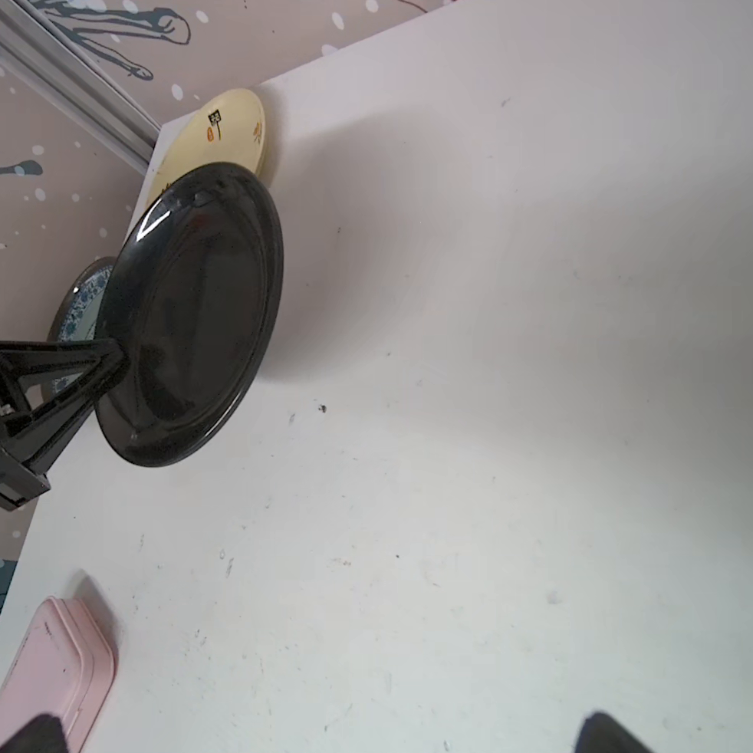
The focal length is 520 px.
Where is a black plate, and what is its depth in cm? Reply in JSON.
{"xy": [189, 309], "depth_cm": 28.2}
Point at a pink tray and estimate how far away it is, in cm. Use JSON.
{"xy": [60, 676], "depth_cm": 35.1}
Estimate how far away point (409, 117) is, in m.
0.33
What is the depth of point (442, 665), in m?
0.23
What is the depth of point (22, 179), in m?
0.52
